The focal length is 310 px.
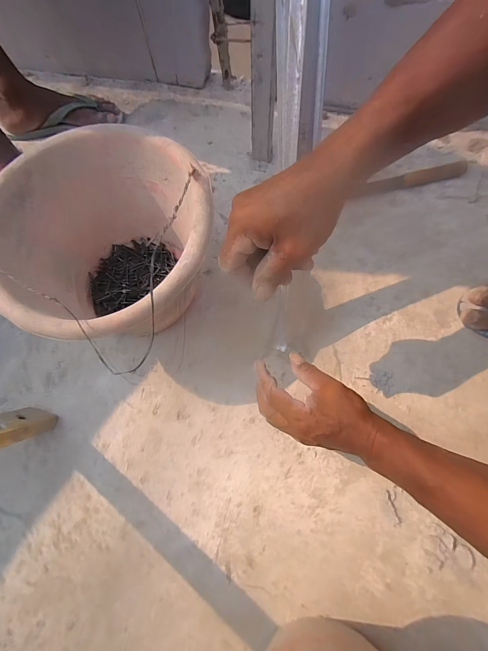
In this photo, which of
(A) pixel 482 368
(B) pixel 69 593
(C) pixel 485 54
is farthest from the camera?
(A) pixel 482 368

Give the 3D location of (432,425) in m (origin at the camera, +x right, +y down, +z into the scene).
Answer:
(0.265, 0.139, 0.445)

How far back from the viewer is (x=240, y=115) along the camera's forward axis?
69.5cm

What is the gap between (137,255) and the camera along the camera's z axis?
541 mm

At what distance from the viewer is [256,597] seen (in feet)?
1.262

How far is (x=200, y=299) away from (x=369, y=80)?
0.577 m

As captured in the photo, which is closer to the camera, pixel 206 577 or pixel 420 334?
pixel 206 577

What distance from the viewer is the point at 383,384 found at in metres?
0.467

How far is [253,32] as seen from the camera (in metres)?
0.426

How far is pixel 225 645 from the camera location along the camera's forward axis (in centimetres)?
37.3

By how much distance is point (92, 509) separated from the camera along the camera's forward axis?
0.427 m

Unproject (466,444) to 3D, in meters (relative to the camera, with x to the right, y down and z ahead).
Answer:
(0.307, 0.162, 0.437)

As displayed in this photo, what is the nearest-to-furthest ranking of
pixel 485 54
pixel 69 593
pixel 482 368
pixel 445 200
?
pixel 485 54 < pixel 69 593 < pixel 482 368 < pixel 445 200

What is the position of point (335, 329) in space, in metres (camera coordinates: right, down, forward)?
(0.147, 0.005, 0.499)

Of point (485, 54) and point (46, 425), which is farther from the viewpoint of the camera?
point (46, 425)

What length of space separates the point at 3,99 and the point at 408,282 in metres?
0.880

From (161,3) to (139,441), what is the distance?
0.814 m

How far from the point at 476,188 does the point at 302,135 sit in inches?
19.34

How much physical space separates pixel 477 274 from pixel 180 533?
0.611 m

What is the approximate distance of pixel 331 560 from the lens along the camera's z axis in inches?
15.52

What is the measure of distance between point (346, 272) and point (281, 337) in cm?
16.6

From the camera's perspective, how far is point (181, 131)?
2.229 ft

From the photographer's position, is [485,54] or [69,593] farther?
[69,593]
